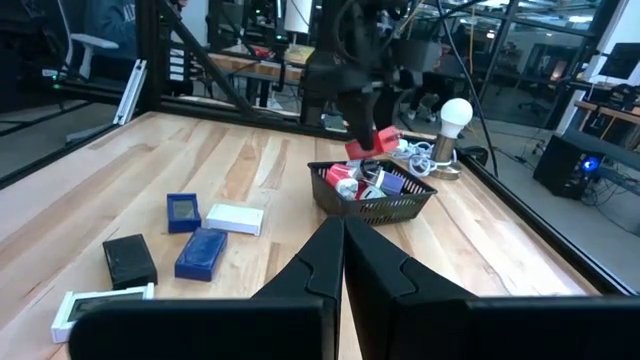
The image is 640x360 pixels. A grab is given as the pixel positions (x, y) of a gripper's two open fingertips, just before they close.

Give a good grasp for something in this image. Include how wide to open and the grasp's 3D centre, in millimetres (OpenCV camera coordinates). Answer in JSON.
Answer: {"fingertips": [[174, 252], [230, 260]], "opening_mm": 56, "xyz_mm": [-118, 78, 329]}

